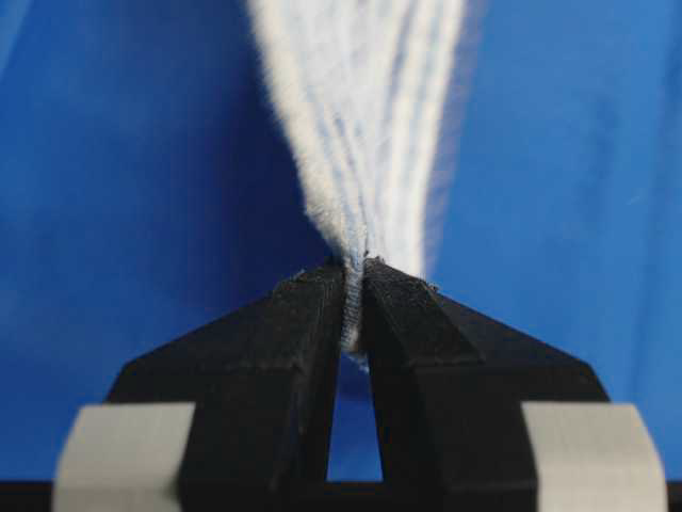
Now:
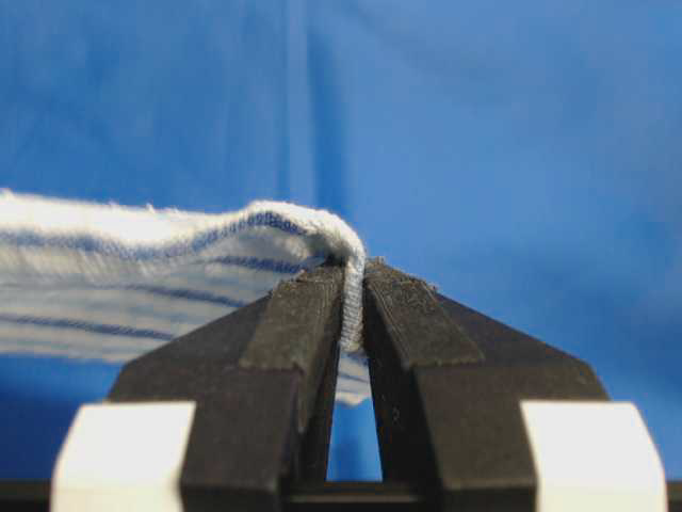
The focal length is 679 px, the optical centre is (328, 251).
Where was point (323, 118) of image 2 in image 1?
out of view
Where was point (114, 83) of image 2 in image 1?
out of view
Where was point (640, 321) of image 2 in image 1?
out of view
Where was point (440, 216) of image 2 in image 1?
out of view
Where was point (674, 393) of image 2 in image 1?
out of view
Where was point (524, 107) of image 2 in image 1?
out of view
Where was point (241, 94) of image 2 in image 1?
out of view
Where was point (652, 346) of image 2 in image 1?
out of view
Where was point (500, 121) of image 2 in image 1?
out of view
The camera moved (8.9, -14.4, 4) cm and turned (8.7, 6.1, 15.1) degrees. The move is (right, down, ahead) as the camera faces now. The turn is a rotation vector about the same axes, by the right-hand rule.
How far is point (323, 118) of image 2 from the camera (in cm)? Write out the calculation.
In image 1: out of view, so can't triangulate
Depth by eye: about 35.5 cm
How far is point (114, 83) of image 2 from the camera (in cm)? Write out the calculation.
In image 1: out of view, so can't triangulate
Depth by eye: about 34.6 cm
